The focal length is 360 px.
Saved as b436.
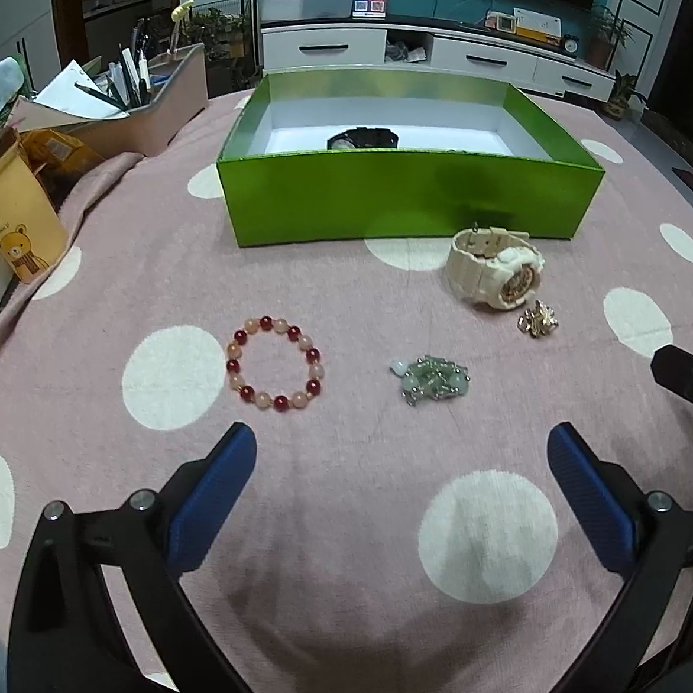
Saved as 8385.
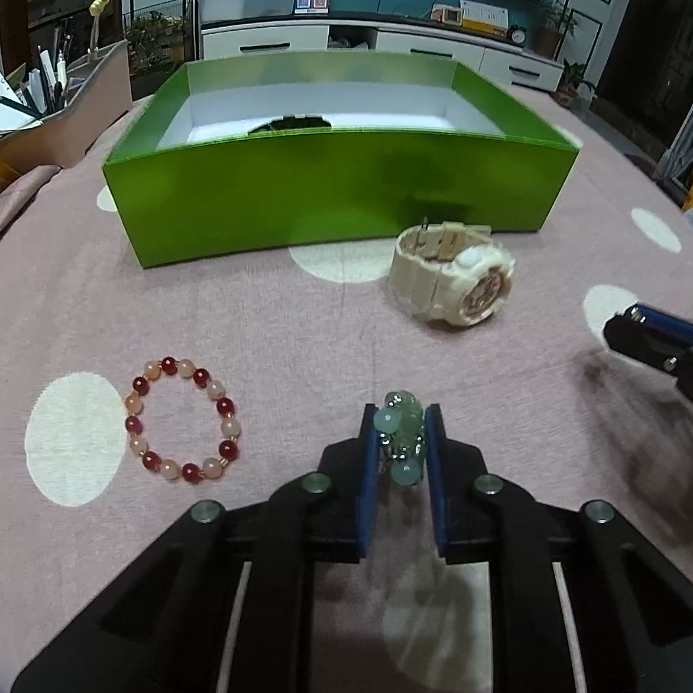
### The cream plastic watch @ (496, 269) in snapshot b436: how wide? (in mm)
Something like 61 millimeters.

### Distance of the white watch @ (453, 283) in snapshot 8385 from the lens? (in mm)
Looks like 161 millimeters.

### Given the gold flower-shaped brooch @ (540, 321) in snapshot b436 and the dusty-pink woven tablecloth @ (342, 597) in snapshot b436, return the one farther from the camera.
The gold flower-shaped brooch is farther.

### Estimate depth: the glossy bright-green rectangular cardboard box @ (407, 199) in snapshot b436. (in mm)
About 233 millimeters.

